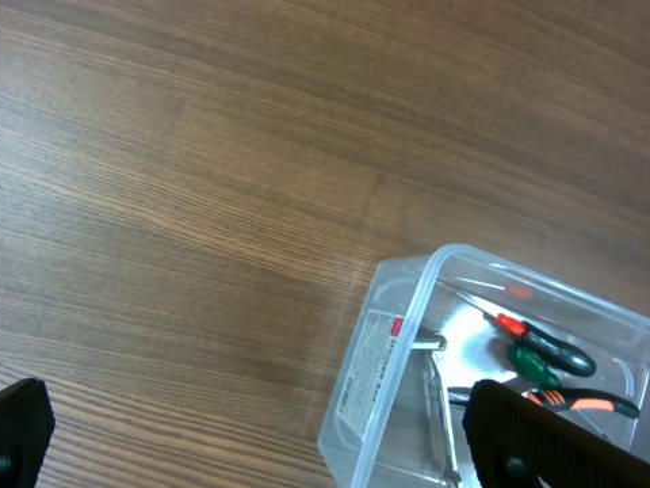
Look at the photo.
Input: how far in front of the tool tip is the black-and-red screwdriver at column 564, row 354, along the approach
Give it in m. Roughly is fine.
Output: 0.21 m.
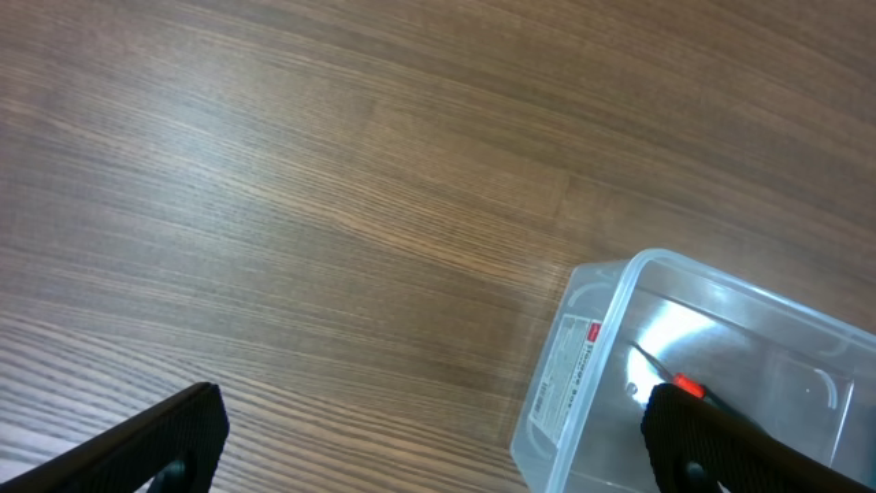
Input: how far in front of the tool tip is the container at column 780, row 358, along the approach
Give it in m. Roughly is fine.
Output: 0.23 m.
